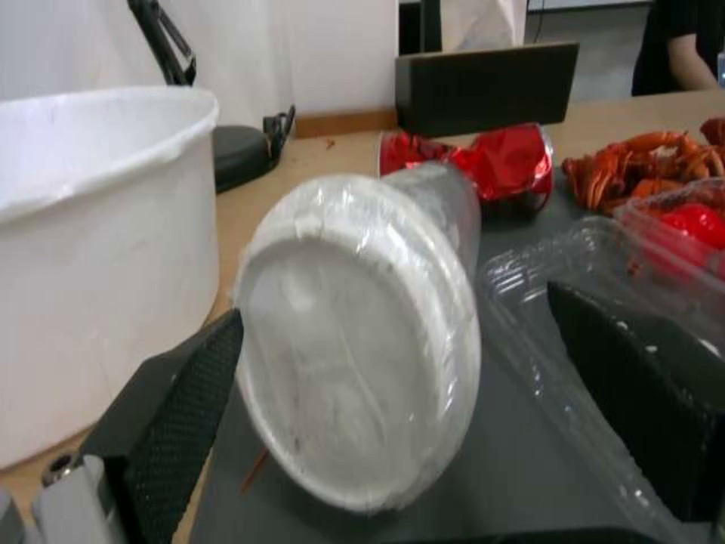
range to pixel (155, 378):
8 cm.
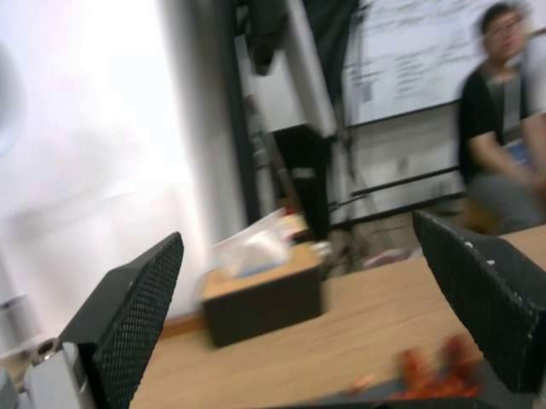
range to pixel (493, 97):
144 cm.
